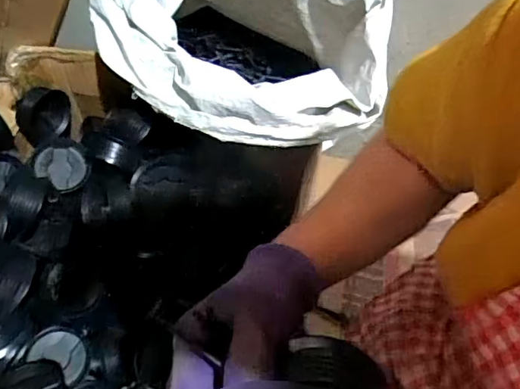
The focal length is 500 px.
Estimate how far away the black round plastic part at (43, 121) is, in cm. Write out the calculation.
Edges: (36, 87), (36, 148)
Actual span ≈ 8.4 cm
Span in the image = 148 - 87 = 61 px
Distance from the camera = focal length · actual span / span in the image = 500 · 8.4 / 61 = 68.9 cm
